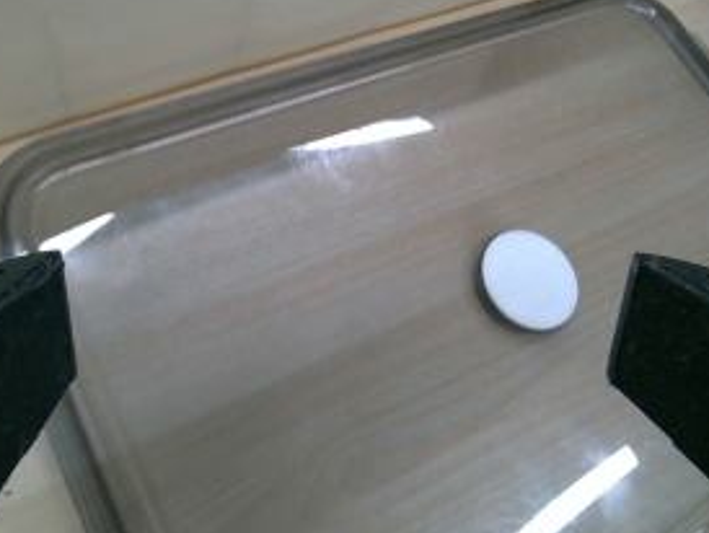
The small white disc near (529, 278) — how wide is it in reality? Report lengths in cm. about 3.6 cm
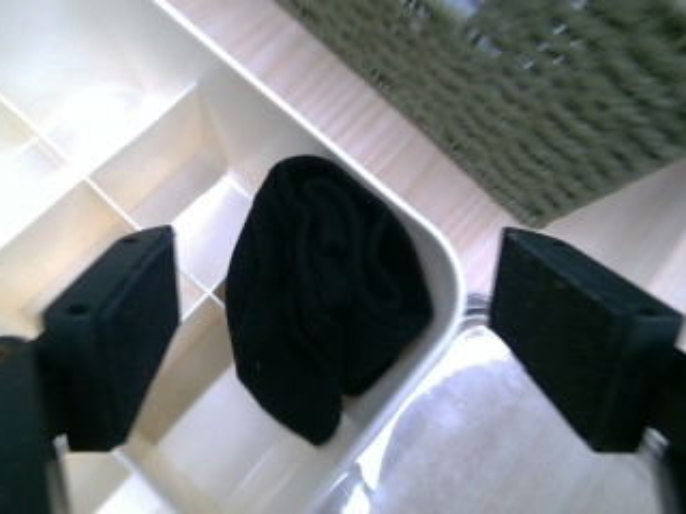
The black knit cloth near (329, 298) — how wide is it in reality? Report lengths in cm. about 6.4 cm
